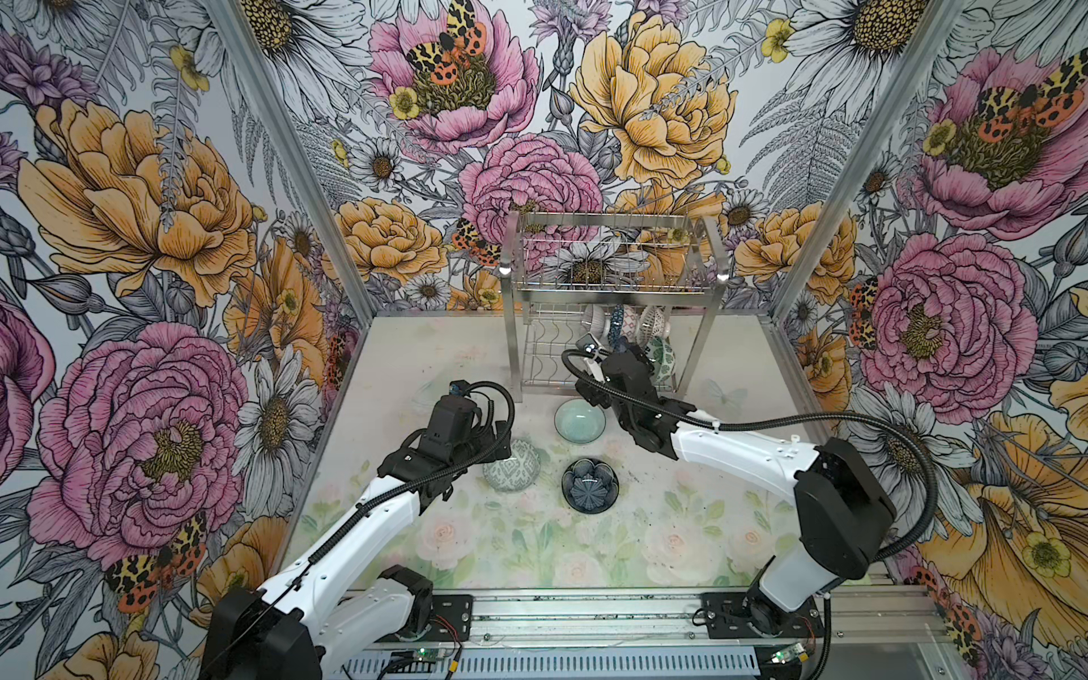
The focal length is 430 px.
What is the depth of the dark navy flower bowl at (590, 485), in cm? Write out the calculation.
True size ~ 11.3 cm
Edge pixels: (570, 465), (610, 505)
Apparent size = sqrt((610 - 570)**2 + (505 - 465)**2) = 57 px
Distance = focal length * true size / apparent size = 430 * 11.3 / 57 = 85.2 cm
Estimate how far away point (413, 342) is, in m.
1.15
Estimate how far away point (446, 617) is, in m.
0.74
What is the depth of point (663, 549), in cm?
83.0
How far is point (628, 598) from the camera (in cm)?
78.7
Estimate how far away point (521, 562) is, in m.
0.81
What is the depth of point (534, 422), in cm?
100.3
